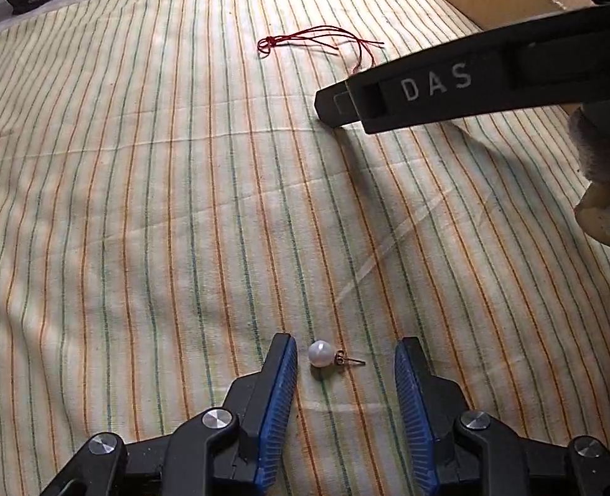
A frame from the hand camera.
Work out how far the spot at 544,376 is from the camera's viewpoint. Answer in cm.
Somewhere near 12.0 centimetres.
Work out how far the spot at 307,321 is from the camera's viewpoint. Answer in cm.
Somewhere near 12.9 centimetres.
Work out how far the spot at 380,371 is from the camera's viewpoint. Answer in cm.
Somewhere near 12.2 centimetres.
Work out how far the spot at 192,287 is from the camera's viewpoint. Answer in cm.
Somewhere near 13.3 centimetres.
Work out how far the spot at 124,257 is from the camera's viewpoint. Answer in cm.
Somewhere near 13.6 centimetres.
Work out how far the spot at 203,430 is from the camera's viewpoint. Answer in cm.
Somewhere near 7.4 centimetres.
